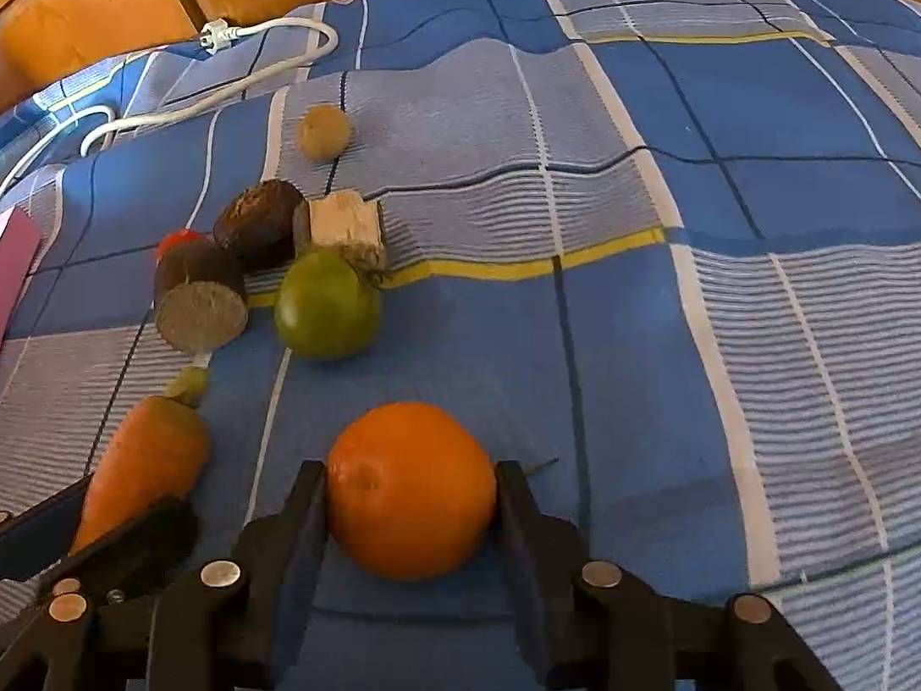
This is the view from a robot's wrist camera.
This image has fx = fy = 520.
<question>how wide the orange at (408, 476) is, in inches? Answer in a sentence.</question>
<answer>It's about 1.4 inches across.</answer>
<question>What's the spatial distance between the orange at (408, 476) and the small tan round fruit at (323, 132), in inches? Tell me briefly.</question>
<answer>Straight line: 7.0 inches.</answer>
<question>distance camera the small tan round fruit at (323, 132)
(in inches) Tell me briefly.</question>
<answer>8.8 inches or so.</answer>
